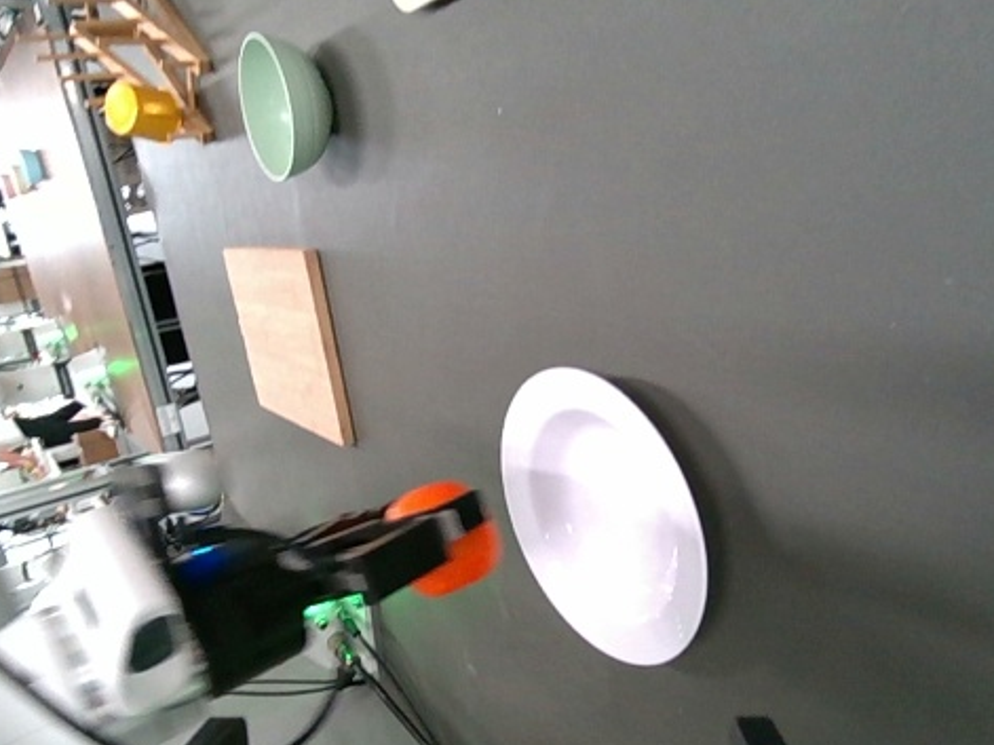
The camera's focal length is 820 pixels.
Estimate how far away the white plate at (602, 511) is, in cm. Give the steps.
Actual size ≈ 21.6 cm
Edges: (547, 369), (660, 660)
Size in pixels = √((660 − 547)² + (660 − 369)²) = 312 px
Distance from the camera = focal length × actual size / size in pixels = 820 × 21.6 / 312 = 56.8 cm
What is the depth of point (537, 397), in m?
0.596
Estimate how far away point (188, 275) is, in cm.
142.7
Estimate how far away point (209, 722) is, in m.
0.146
